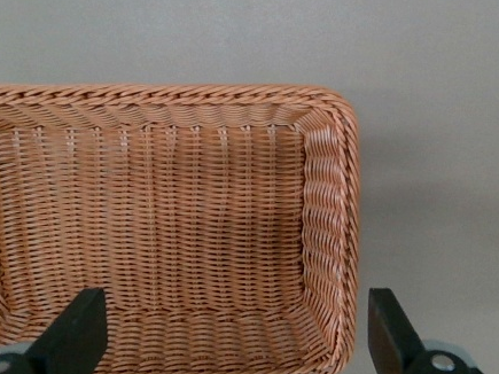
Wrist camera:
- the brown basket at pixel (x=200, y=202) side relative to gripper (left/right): left
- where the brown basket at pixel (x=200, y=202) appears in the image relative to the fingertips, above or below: above
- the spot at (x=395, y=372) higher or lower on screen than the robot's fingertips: lower
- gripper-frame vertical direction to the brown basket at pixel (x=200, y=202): down
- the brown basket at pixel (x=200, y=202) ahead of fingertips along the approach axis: 23 centimetres
